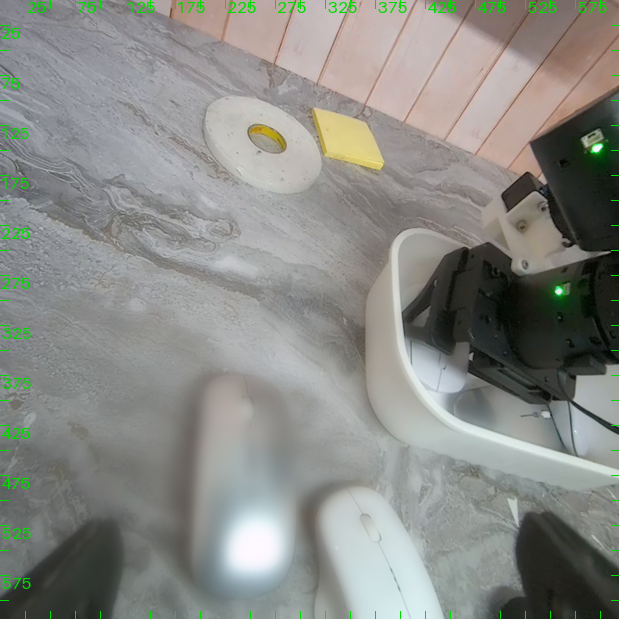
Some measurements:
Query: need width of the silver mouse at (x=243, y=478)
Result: ~5.3 cm
